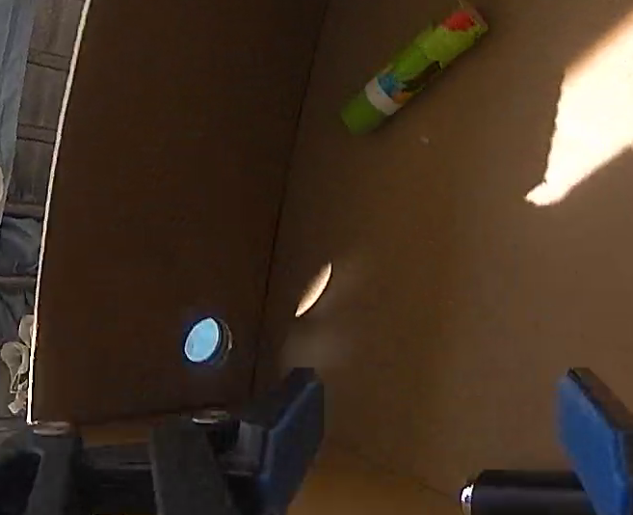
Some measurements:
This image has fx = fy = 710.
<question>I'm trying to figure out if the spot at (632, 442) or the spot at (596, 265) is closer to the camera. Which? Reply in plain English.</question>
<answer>Comparing how far the spot at (632, 442) and the spot at (596, 265) are from the camera, the nearer is the spot at (632, 442).</answer>
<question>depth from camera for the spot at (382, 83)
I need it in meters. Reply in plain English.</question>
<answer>Measured from the camera, the spot at (382, 83) is 0.275 meters away.</answer>
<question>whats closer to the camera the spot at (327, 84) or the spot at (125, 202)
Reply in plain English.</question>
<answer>Of the spot at (327, 84) and the spot at (125, 202), nearest the camera position is the spot at (125, 202).</answer>
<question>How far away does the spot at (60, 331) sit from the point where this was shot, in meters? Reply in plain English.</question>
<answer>From the viewpoint of this photo, the spot at (60, 331) is 0.260 meters away.</answer>
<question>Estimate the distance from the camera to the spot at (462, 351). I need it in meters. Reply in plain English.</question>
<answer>Relative to the camera, the spot at (462, 351) sits at a depth of 0.269 meters.</answer>
